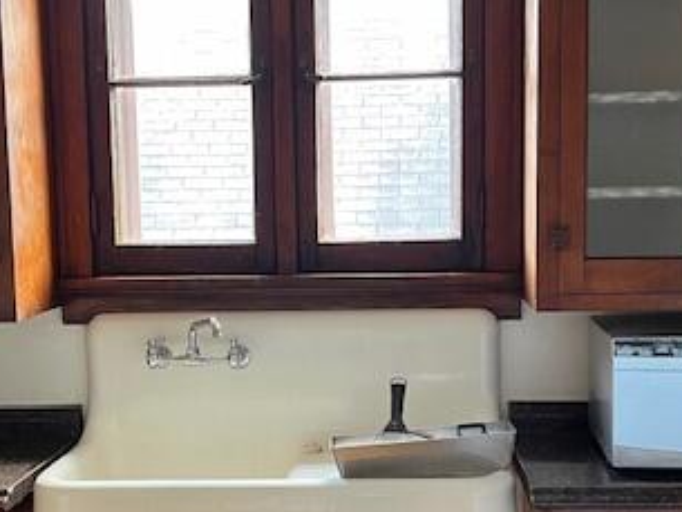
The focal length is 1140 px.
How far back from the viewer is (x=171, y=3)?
9.18ft

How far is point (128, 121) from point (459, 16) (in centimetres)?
84

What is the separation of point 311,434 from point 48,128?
0.98 metres

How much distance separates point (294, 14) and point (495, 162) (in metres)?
0.60

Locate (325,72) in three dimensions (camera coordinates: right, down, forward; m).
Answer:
(-0.04, -0.44, 2.77)

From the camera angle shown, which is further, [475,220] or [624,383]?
[475,220]

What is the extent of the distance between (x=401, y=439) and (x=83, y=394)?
907 mm

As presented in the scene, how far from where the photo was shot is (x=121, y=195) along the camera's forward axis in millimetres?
2837

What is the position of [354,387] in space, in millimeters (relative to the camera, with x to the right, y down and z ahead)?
(32, 320, 2736)

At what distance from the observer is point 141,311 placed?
9.01ft

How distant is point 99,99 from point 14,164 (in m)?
0.38

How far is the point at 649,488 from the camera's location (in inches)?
87.5

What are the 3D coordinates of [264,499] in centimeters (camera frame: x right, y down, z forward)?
(-15, 49, 228)

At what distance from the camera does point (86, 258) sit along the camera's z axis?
2.81m

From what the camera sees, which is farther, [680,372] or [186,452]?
[186,452]

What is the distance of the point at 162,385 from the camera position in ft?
9.02

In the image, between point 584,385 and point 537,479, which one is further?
point 584,385

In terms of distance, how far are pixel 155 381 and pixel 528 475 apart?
96 centimetres

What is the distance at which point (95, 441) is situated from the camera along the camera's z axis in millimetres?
2717

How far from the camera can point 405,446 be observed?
2.33 meters

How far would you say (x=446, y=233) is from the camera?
2.80m
